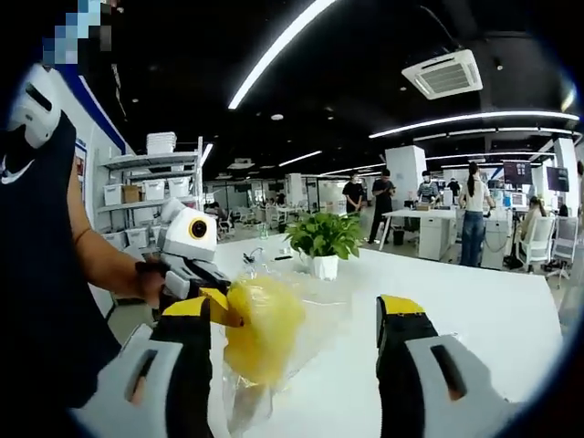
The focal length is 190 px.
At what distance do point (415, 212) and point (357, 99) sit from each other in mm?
2230

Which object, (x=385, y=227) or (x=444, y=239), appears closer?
(x=444, y=239)

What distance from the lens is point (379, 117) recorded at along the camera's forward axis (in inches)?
128.20

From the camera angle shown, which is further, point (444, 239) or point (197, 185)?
point (444, 239)

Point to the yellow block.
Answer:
(260,328)

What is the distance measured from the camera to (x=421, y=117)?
2891 mm

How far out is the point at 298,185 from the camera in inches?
234.87

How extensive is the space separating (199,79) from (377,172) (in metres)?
5.50

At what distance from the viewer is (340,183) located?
577.1 centimetres

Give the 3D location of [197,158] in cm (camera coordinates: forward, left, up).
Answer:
(213.9, 120.7, 72.7)

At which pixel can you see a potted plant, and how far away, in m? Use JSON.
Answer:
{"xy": [322, 239], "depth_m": 0.769}

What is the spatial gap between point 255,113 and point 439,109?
3.55m

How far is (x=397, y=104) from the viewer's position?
264.1 cm

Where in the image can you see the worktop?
[493, 319]

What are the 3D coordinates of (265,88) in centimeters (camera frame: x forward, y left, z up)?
(247.4, 43.5, 195.2)

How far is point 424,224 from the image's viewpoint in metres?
2.58

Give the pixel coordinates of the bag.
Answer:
(310, 301)

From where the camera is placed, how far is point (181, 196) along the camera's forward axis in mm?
2021

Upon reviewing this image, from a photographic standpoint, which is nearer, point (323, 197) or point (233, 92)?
point (233, 92)

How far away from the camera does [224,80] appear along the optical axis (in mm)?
2101

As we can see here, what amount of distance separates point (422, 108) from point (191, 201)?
4.04 metres
